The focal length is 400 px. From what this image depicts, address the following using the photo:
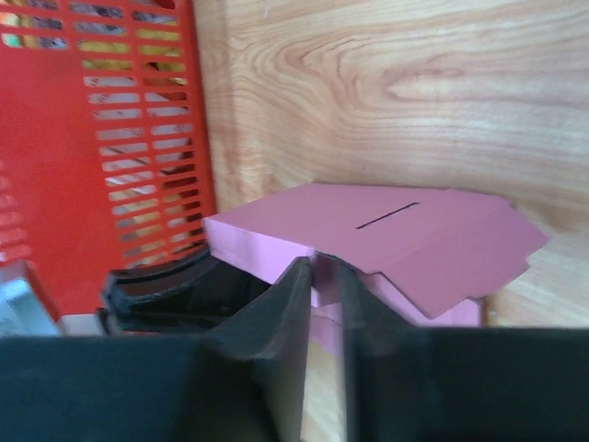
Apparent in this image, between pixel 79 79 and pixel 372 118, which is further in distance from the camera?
pixel 79 79

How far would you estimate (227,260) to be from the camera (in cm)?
23.2

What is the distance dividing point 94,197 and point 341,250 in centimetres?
32.3

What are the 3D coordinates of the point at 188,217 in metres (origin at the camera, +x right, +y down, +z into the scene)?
(-0.121, -0.004, 0.463)

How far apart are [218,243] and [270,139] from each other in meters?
0.125

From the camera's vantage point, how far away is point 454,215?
15.5cm

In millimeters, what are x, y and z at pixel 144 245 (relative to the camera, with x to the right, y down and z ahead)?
(-160, 26, 436)

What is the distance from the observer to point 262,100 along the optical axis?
0.325 meters

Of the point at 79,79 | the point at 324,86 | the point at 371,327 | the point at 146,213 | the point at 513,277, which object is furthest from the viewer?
the point at 146,213

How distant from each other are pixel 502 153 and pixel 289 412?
0.135 metres

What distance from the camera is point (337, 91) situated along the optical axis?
240 millimetres

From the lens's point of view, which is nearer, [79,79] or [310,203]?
[310,203]

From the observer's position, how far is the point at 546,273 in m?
0.152

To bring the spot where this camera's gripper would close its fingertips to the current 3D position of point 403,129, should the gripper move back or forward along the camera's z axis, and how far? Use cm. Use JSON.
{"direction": "forward", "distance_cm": 5.2}

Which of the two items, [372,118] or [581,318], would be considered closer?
[581,318]

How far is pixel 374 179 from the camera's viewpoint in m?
0.230

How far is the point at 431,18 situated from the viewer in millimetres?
172

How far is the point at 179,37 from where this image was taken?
40.0cm

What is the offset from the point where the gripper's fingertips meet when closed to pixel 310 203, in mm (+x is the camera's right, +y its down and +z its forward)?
(4, -27, 77)

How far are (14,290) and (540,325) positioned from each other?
0.230 metres

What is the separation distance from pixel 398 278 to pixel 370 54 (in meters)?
0.136

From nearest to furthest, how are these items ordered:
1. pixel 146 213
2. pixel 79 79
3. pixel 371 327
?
1. pixel 371 327
2. pixel 79 79
3. pixel 146 213

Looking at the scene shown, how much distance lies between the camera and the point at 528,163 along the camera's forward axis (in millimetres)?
149

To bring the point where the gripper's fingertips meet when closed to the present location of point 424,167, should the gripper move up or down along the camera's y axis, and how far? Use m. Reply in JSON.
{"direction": "up", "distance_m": 0.044}

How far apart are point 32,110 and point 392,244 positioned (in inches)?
13.43

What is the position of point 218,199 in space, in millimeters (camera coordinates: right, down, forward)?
(-88, -25, 471)

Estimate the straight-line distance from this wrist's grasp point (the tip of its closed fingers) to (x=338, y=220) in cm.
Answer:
4.1
